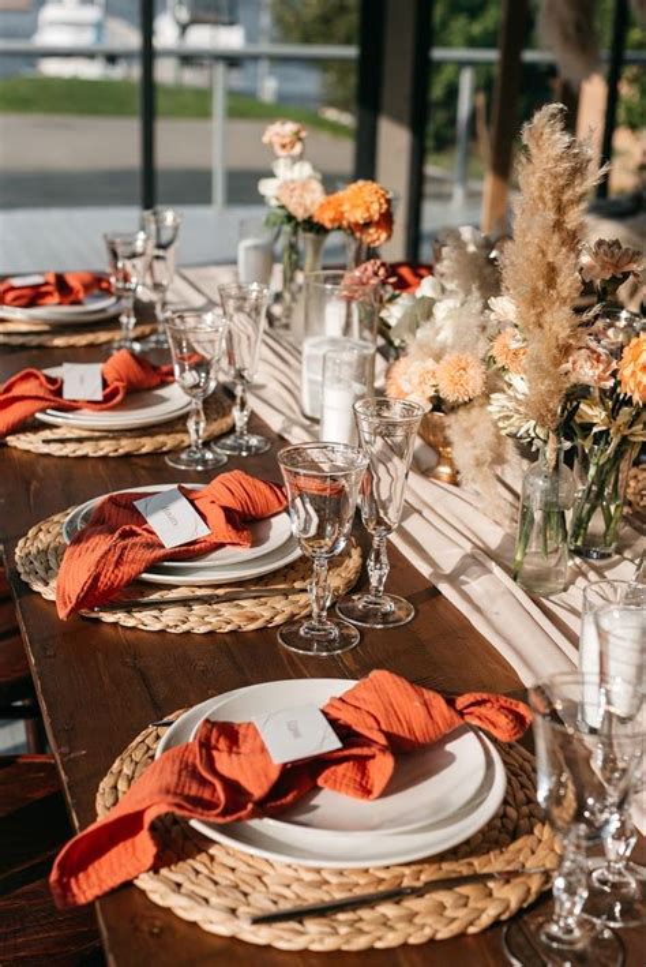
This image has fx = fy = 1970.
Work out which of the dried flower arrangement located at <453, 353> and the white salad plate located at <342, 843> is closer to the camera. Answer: white salad plate
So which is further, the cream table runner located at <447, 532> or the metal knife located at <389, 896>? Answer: cream table runner
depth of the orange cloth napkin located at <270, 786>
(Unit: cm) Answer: 154.7
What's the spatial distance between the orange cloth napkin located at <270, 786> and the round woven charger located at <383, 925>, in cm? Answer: 14.3
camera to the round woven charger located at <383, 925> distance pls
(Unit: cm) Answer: 148.4
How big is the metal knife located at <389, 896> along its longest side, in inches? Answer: 8.9
